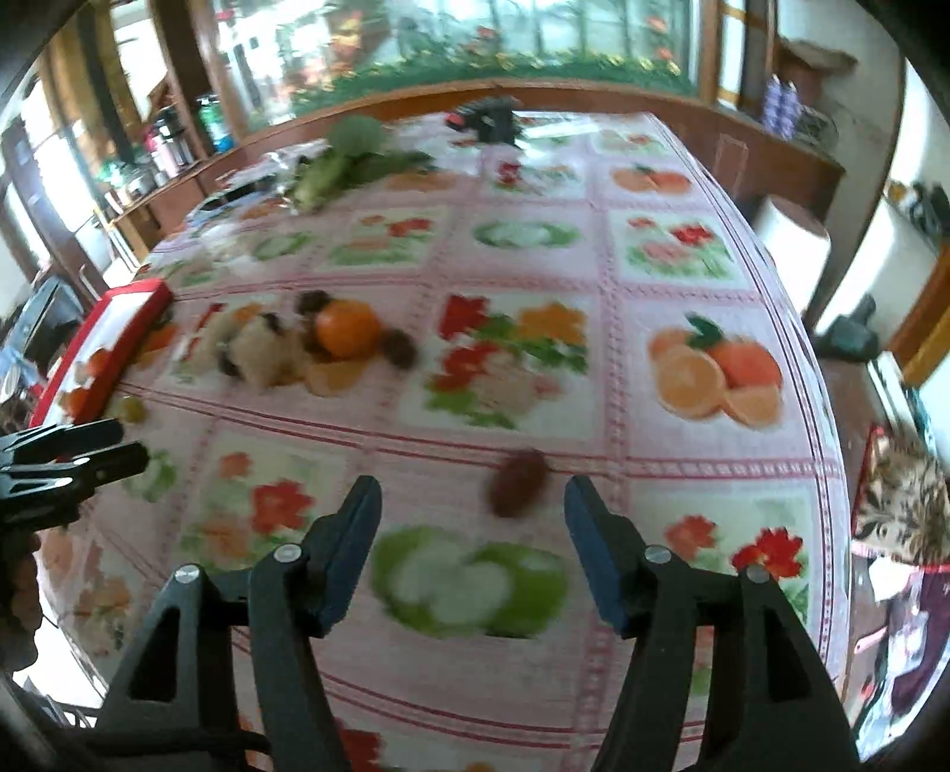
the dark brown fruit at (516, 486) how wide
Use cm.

Around 2.2 cm

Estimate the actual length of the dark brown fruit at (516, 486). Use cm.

Around 3.4 cm

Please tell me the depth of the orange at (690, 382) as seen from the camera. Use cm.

Around 16.8 cm

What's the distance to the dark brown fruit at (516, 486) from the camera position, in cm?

Around 15.6 cm

